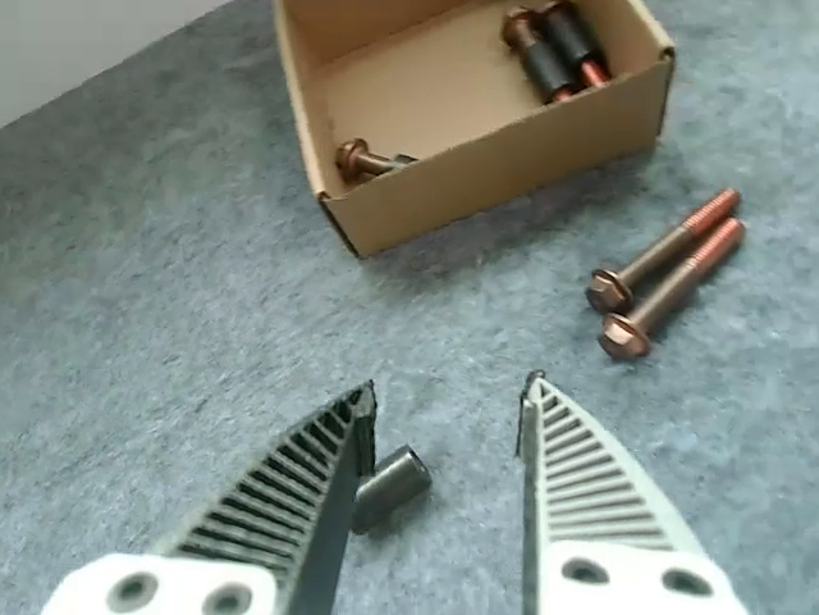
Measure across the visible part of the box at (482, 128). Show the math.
Physical size ≈ 16.1 cm
Edge pixels: (297, 128), (662, 128)
Apparent size = 662 − 297 = 365 px
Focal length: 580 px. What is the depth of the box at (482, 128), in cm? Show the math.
Depth = focal length × physical size / apparent size = 580 × 16.1 / 365 = 25.6 cm
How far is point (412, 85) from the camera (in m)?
0.321
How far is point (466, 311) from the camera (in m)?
0.252
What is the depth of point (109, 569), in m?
0.075
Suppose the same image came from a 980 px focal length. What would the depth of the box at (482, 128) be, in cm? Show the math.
Depth = focal length × physical size / apparent size = 980 × 16.1 / 365 = 43.2 cm
